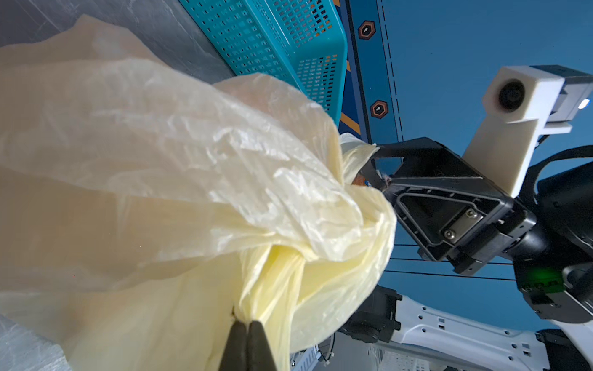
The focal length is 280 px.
(1) Distance from point column 106, row 12 to point column 302, row 37?
A. 16.3 inches B. 7.5 inches C. 3.4 inches
Solution: A.
(2) Distance from point column 450, row 4 to point column 150, row 5?
A. 54.8 inches B. 26.3 inches C. 114.2 inches
Solution: B.
(3) Distance from point column 484, row 16 to point column 241, row 347?
A. 46.8 inches B. 32.3 inches
Solution: B.
(4) Judge whether point column 106, row 12 lies more than 7 inches away from the camera.
A. Yes B. No
Solution: A.
(5) What's the distance to point column 484, row 16 from the camera position?
A. 26.6 inches B. 14.3 inches
Solution: A.
(6) Which lies at the greater depth: point column 150, row 5 or point column 241, row 347?
A. point column 241, row 347 B. point column 150, row 5
Solution: B.
